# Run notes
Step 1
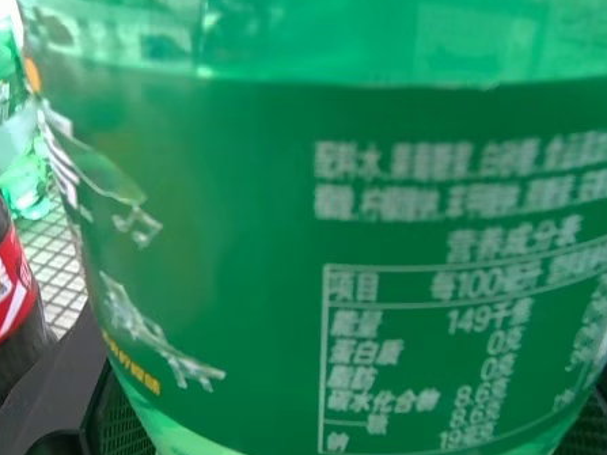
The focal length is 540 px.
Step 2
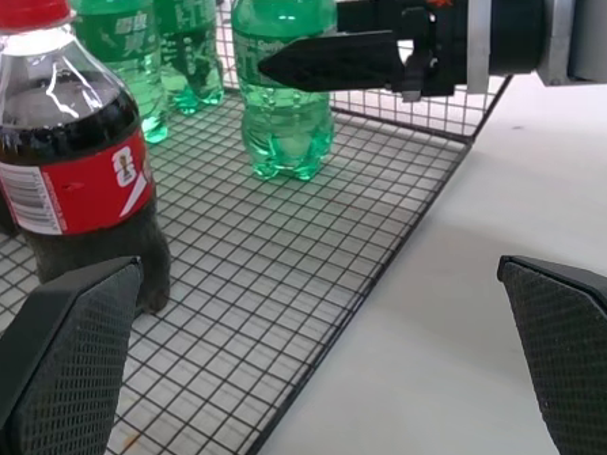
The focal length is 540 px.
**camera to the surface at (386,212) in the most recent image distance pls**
33 centimetres

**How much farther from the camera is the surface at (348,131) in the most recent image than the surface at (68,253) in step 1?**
8 centimetres

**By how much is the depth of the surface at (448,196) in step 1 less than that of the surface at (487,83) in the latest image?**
23 centimetres

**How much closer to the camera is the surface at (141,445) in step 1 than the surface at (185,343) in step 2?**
18 centimetres

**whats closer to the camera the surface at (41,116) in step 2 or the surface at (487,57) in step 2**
The surface at (41,116) in step 2

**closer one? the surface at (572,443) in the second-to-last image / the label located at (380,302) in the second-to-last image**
The label located at (380,302) in the second-to-last image

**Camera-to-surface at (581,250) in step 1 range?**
5 centimetres

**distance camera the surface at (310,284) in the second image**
28 centimetres

